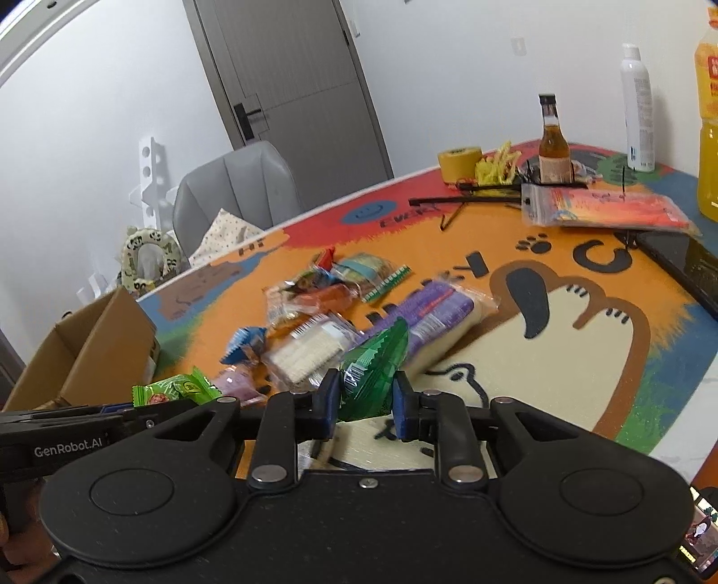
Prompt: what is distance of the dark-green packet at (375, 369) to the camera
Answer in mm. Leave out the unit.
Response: 132

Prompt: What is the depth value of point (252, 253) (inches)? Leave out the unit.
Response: 21.5

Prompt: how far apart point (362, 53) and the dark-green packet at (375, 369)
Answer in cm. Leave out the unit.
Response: 199.6

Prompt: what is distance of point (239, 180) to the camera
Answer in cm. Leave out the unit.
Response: 105.3

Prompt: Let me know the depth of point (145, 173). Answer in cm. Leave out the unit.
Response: 149.3

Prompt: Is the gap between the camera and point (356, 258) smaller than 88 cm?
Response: Yep

